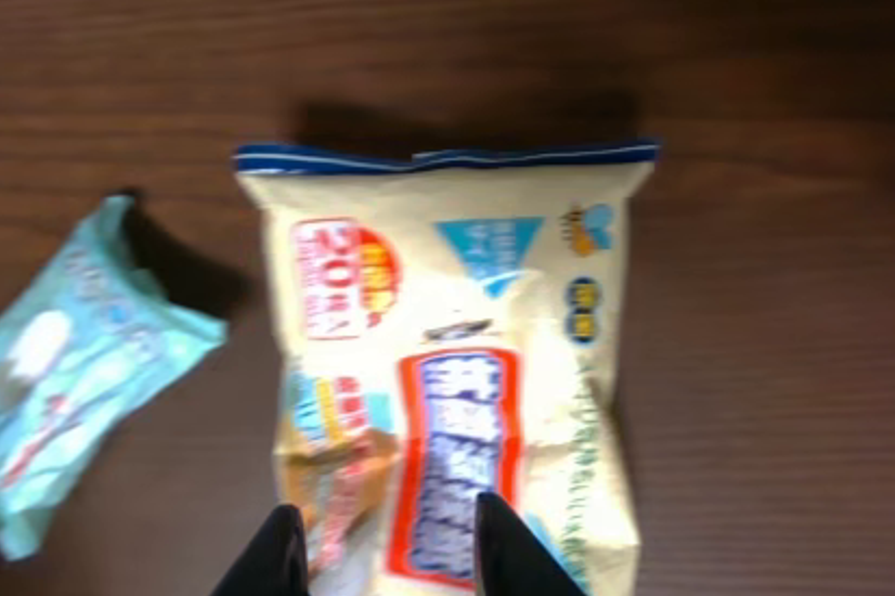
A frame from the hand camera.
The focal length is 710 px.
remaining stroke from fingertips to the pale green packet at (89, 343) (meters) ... 0.15
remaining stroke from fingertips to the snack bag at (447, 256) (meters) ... 0.12
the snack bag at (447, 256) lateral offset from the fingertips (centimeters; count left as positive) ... -2
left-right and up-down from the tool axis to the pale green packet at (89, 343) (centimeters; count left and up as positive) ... (+10, -5)
